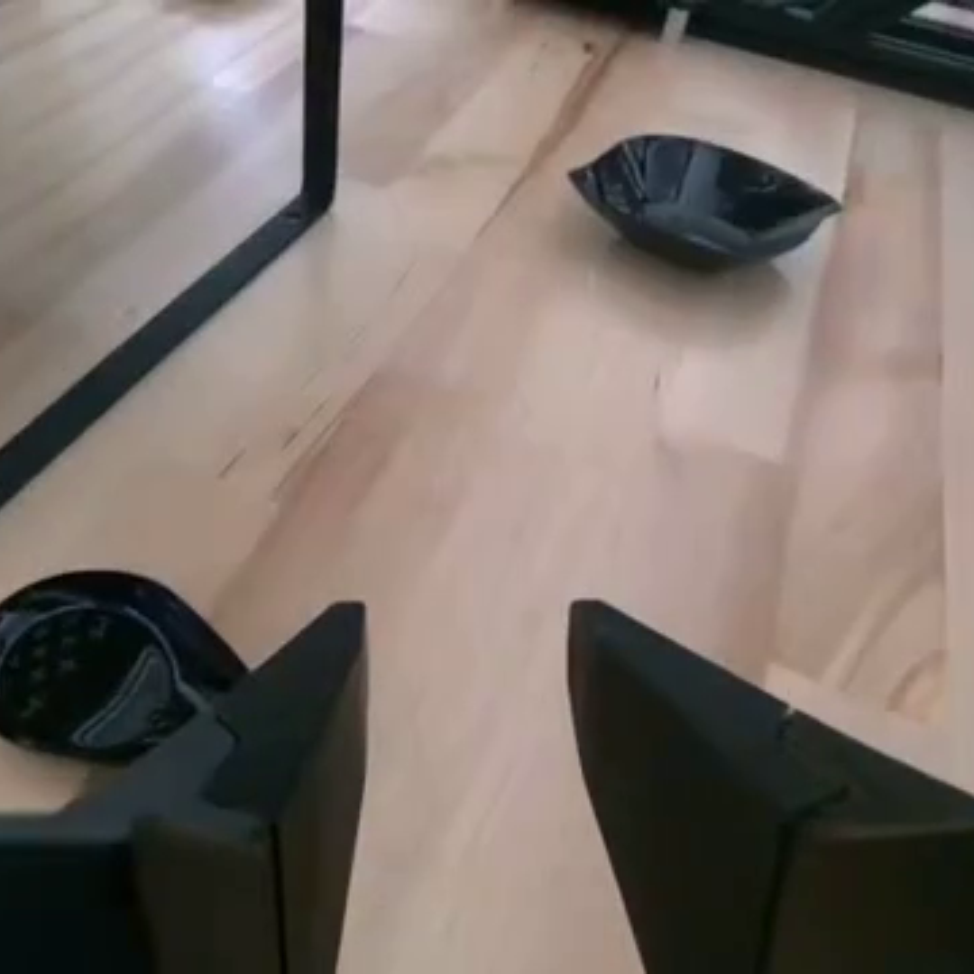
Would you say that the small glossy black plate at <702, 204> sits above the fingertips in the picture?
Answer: Yes.
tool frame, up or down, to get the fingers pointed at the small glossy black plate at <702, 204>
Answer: For pointing at the small glossy black plate at <702, 204>, the required vertical shift in the gripper's own frame is up.
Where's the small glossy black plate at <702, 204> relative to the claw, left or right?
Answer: It's right for the small glossy black plate at <702, 204>.
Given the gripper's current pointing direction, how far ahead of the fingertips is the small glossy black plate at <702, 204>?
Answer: Looks like 284 millimeters.
